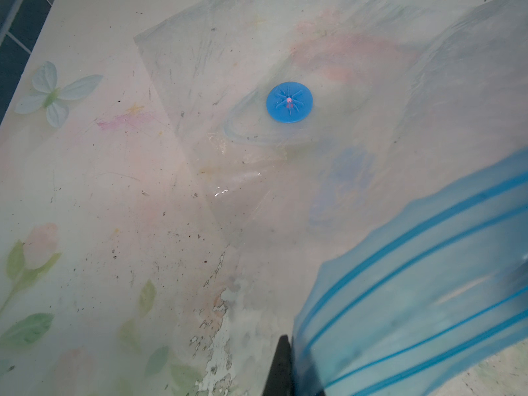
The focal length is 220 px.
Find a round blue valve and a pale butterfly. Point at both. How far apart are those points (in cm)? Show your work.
Round blue valve: pixel (289, 101), depth ≈ 25.9 cm
Pale butterfly: pixel (49, 96), depth ≈ 28.3 cm
Difference across the image ≈ 30.6 cm
Depth difference = 28.3 − 25.9 = 2.4 cm
Total distance = √(difference across the image² + depth difference²) = √(30.6² + 2.4²) = 30.7 cm
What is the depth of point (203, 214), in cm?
22.7
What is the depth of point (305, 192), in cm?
22.7
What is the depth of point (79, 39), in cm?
30.9
